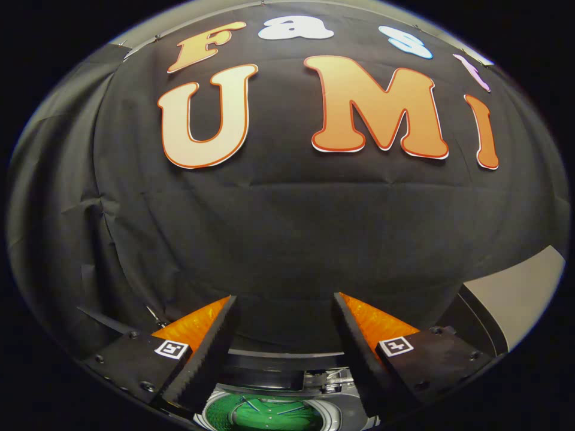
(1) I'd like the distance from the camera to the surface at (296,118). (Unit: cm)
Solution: The camera is 38.0 centimeters from the surface at (296,118).
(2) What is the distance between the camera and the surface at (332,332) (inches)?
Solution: Roughly 22.3 inches.
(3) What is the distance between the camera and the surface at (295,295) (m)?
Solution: The depth is 0.529 meters.
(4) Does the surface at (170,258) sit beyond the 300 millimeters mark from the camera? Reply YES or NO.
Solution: YES
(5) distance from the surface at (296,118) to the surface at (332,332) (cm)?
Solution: I get 77.7 centimeters.
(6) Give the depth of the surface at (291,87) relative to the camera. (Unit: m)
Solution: About 0.356 meters from the camera.
